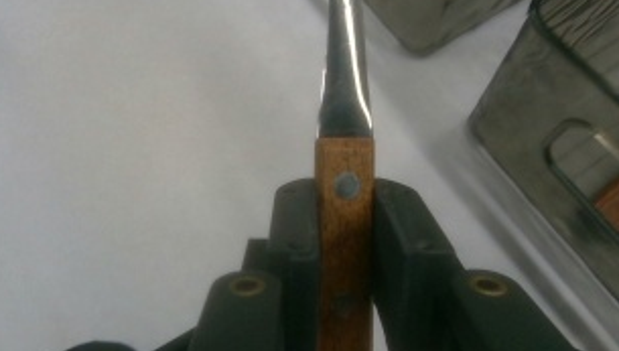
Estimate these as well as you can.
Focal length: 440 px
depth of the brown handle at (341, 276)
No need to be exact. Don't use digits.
Eighty-eight millimetres.
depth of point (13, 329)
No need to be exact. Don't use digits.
One hundred eighty-six millimetres.
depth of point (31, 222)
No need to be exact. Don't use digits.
Two hundred two millimetres.
